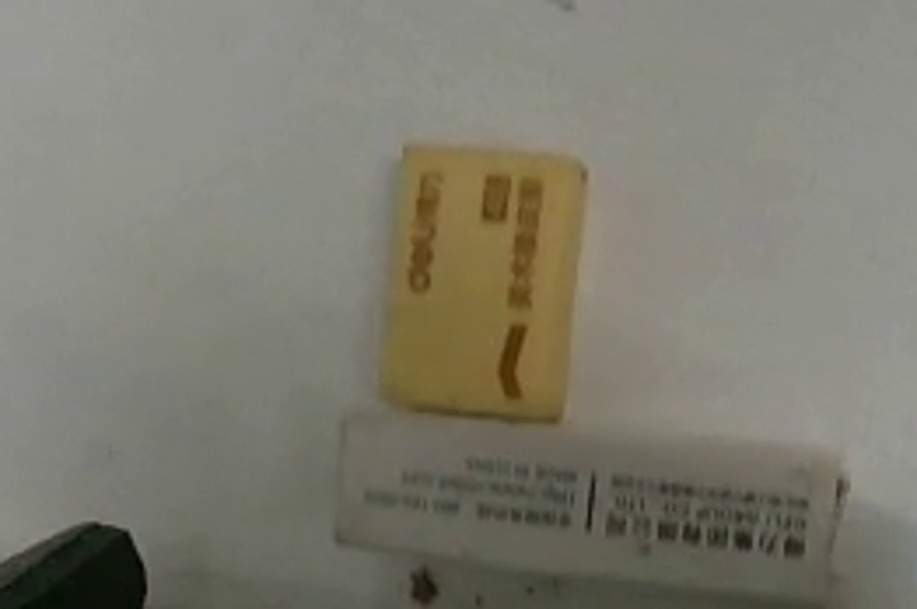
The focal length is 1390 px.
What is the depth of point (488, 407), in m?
0.17
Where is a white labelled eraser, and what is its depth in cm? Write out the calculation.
Pixel: (729, 516)
Edge pixels: (340, 480), (835, 527)
Size in pixels = √((835 − 340)² + (527 − 480)²) = 497 px
Actual size ≈ 5.4 cm
Depth = focal length × actual size / size in pixels = 1390 × 5.4 / 497 = 15.1 cm
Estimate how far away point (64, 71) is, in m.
0.19
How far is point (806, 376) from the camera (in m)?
0.17
